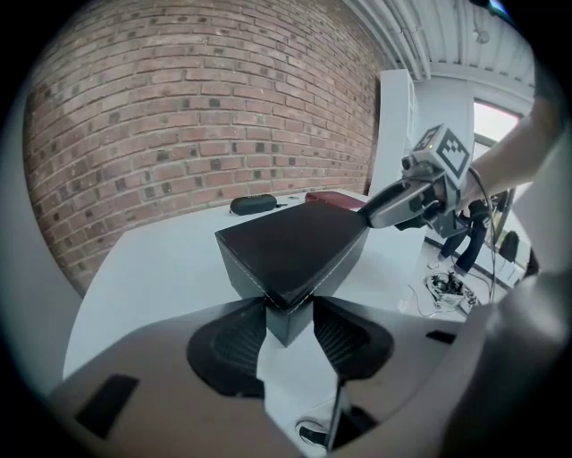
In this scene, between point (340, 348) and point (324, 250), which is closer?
point (340, 348)

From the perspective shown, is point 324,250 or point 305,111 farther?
point 305,111

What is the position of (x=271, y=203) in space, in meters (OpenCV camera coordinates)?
(-0.056, -0.090, 0.464)

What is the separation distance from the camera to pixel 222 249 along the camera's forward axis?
14.0 cm

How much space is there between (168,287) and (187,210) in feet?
1.248

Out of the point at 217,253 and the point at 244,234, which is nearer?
the point at 244,234

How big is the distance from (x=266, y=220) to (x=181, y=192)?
18.21 inches

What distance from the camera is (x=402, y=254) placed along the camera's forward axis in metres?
0.268

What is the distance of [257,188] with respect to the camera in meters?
0.605

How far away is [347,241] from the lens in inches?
5.64

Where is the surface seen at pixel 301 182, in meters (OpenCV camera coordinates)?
(0.083, -0.271, 0.746)

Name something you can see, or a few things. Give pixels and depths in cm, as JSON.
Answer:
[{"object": "box", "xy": [291, 246], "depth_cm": 13.5}]

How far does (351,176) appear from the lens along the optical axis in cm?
103.4

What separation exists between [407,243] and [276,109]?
0.718 metres

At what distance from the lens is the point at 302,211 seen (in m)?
0.201

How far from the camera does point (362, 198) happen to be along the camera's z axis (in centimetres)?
71.7

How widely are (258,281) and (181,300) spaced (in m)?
0.162

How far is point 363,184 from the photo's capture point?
121.8 centimetres
